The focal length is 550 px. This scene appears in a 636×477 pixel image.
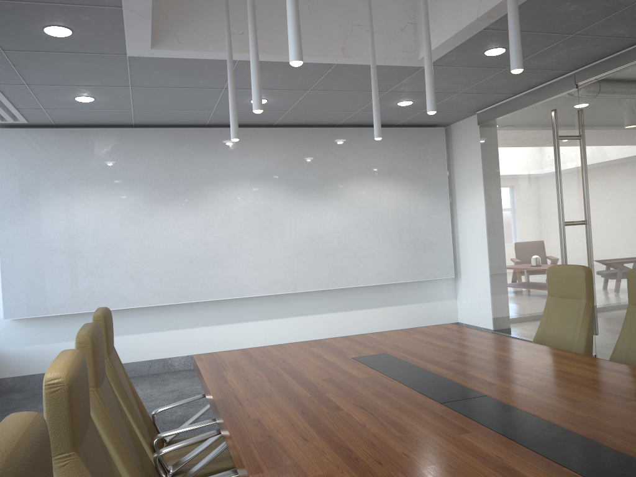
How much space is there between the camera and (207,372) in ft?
12.1

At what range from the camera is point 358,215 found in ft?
28.1

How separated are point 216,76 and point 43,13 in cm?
197

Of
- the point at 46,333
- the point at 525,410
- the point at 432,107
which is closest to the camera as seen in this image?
the point at 525,410

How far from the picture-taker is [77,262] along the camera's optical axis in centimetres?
735

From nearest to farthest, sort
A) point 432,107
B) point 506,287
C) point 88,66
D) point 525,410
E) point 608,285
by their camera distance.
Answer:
1. point 525,410
2. point 432,107
3. point 88,66
4. point 608,285
5. point 506,287

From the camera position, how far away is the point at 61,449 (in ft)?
5.32

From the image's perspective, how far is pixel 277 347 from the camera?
4.41 metres

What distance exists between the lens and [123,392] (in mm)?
3137

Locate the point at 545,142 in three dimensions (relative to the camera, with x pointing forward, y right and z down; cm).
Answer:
(699, 289, -122)

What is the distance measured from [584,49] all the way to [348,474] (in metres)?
5.33

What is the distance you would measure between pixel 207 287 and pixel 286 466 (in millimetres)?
5984

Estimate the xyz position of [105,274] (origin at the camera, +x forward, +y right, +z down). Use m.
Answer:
(7.45, -2.87, 0.49)

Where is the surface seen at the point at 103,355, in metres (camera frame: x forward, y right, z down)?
(2.59, -1.01, 0.55)

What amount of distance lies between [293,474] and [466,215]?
7414 mm

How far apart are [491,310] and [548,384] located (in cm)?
568

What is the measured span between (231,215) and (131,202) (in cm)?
138

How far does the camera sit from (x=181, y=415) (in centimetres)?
574

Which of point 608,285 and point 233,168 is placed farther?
point 233,168

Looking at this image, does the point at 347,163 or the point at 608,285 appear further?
the point at 347,163

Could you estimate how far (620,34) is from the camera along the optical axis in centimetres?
526

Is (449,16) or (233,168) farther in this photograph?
(233,168)

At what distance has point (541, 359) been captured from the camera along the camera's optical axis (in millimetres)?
3426
